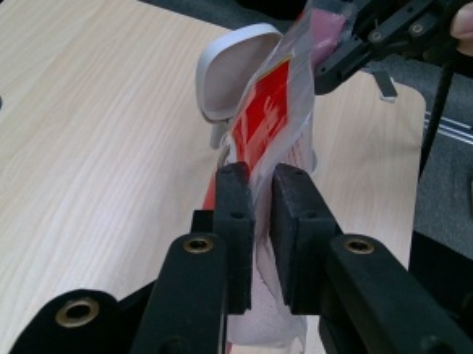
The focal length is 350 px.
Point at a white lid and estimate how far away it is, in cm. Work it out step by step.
Location: (237, 52)
Edges: (201, 110), (254, 25)
Size in pixels = √((254 − 201)² + (110 − 25)²) = 100 px
Real size ≈ 7.2 cm
Depth = focal length × real size / size in pixels = 350 × 7.2 / 100 = 25.2 cm
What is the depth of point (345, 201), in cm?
39.4
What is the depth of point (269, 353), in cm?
13.2
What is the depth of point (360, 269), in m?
0.07
